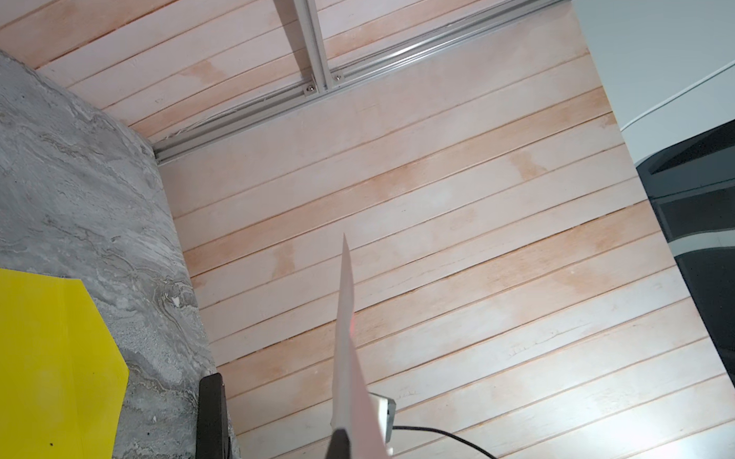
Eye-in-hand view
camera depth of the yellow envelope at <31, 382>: 30.9 cm.
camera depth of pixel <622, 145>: 78.7 cm.
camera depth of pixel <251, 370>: 72.3 cm.
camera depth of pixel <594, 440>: 71.6 cm.
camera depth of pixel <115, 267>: 47.6 cm.
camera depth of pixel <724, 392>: 72.8 cm.
